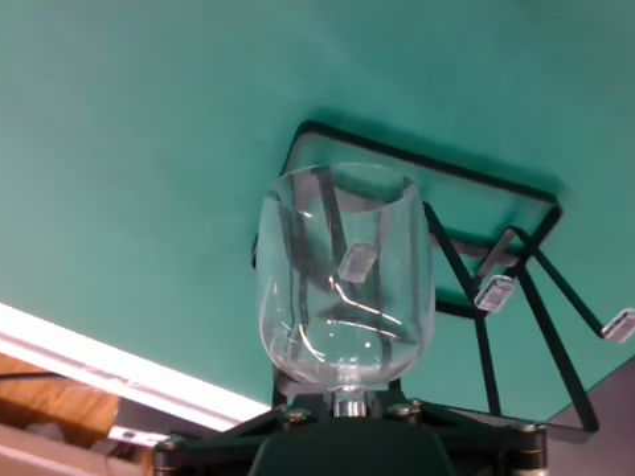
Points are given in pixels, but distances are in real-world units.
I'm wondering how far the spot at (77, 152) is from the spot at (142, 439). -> I'd say 0.406 m.
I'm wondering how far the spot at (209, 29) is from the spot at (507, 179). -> I'd say 0.220 m.
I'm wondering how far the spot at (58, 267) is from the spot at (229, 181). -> I'd say 0.150 m.
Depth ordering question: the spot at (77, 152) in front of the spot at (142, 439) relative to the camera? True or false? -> true
